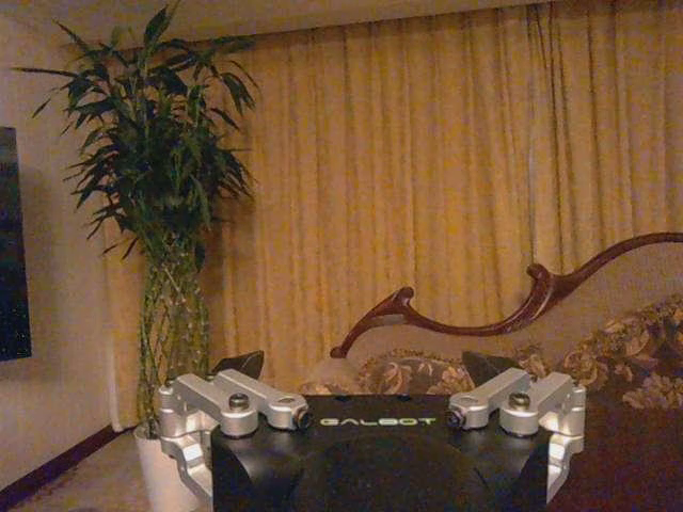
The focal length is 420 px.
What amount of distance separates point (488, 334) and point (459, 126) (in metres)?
1.18

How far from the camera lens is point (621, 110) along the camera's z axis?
7.267ft

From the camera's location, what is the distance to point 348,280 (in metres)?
2.42

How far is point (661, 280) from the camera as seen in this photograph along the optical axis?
164.3cm

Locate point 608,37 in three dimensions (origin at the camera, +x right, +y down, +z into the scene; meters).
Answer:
(1.419, -1.194, 2.228)

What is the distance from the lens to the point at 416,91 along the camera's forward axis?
233.9 cm

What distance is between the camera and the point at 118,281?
2.54m

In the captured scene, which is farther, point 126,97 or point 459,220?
point 459,220

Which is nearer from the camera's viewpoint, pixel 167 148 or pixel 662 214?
pixel 167 148

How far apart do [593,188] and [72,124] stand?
2.88 meters

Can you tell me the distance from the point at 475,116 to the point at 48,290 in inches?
96.44

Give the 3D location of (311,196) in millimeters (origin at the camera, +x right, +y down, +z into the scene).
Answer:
(-185, -370, 2422)

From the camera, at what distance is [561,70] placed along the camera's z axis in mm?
2259

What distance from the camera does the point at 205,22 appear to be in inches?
87.09

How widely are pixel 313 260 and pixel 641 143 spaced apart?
188.2cm

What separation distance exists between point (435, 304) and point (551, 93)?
1.31 meters

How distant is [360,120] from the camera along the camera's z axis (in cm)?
237.5

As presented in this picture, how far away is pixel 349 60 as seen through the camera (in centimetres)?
237.8

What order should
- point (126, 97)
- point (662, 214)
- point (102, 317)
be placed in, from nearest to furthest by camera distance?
1. point (126, 97)
2. point (662, 214)
3. point (102, 317)

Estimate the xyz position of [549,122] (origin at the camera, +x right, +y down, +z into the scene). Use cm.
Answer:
(111.1, -75.1, 225.6)

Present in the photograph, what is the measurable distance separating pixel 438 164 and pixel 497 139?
34.2cm

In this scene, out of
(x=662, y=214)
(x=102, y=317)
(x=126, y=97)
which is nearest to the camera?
(x=126, y=97)

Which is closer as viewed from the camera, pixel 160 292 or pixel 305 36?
pixel 160 292
